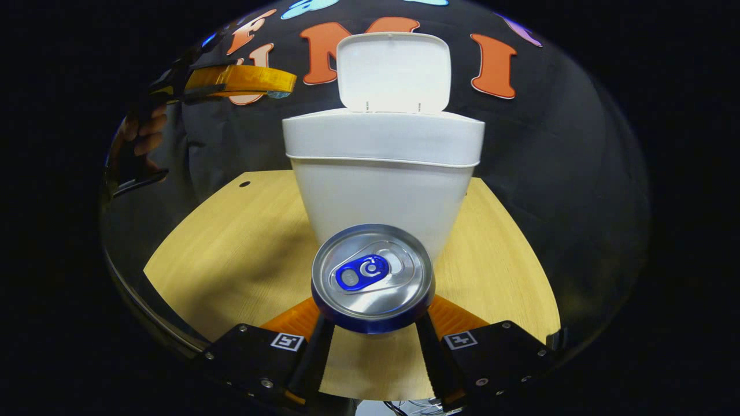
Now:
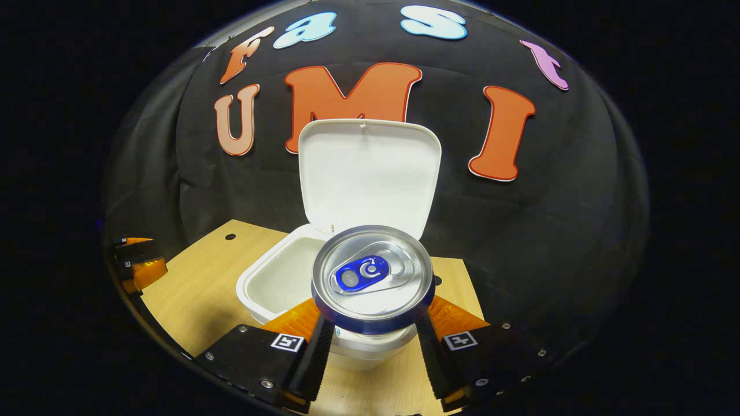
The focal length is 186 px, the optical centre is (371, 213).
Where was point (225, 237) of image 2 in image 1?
[239, 185]
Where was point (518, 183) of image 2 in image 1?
[518, 102]
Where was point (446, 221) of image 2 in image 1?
hidden
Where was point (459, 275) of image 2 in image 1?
[485, 193]
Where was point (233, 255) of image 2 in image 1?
[247, 198]
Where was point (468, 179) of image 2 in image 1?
[474, 95]
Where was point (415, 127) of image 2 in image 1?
[430, 37]
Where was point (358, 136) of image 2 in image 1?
[385, 42]
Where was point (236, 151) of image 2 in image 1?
[248, 100]
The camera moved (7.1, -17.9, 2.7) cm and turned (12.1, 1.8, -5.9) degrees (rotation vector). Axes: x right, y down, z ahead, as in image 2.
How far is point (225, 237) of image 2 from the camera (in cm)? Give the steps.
Same point in image 1: (239, 185)
Lens distortion: too large to triangulate
Depth ≈ 66.0 cm
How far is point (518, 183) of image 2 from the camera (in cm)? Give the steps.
Same point in image 1: (518, 102)
Lens distortion: too large to triangulate
Depth ≈ 41.4 cm
